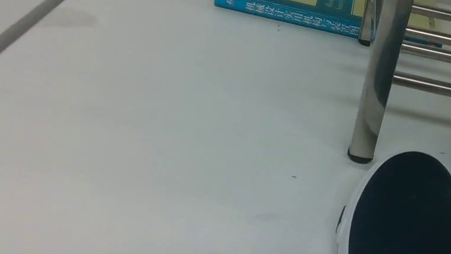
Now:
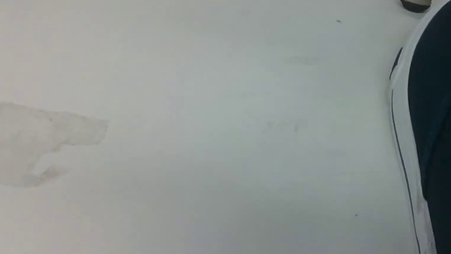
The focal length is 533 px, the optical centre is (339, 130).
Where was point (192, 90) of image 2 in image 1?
out of view
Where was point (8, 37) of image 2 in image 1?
[7, 214]
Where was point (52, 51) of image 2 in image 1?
[45, 225]
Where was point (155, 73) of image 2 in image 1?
[134, 240]
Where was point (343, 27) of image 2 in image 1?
[298, 183]
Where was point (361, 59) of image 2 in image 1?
[313, 213]
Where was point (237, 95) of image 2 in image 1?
out of view
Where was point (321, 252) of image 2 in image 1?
out of view
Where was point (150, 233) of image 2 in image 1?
out of view
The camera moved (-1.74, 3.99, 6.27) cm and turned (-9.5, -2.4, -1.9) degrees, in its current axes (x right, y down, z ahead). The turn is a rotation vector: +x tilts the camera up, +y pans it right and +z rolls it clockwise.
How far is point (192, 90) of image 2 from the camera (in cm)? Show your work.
Same point in image 1: out of view, so can't triangulate
Depth ≈ 29.1 cm
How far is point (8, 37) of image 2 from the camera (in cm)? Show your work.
Same point in image 1: (7, 214)
Lens distortion: small
Corrected for the turn = (7, 214) rotated by (9.5, 2.4, 1.9) degrees = (39, 114)
Shift in y = 114 - 37 = 77 px
Pixels from centre = 114 - 130 = -16 px
Depth = (focal length × move down - pixels from centre × move ahead) / shift = (533 × 3.99 - (-16) × 6.27) / 77 = (2126.67 - (-100.32)) / 77 = 2226.99 / 77 = 28.9 cm
